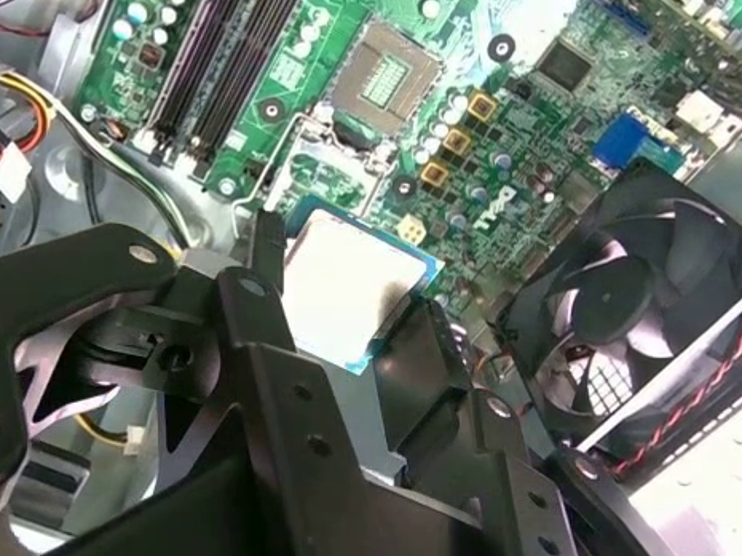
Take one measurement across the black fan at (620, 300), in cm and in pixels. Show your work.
Physical size ≈ 9.1 cm
Edges: (533, 393), (710, 206)
Apparent size = √((710 − 533)² + (393 − 206)²) = 257 px
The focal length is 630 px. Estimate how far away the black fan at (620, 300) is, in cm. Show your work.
Depth = focal length × physical size / apparent size = 630 × 9.1 / 257 = 22.3 cm
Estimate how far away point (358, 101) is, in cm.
28.7
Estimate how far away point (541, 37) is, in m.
0.274
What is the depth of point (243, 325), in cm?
10.0
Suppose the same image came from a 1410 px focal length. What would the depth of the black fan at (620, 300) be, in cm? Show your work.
Depth = focal length × physical size / apparent size = 1410 × 9.1 / 257 = 49.9 cm
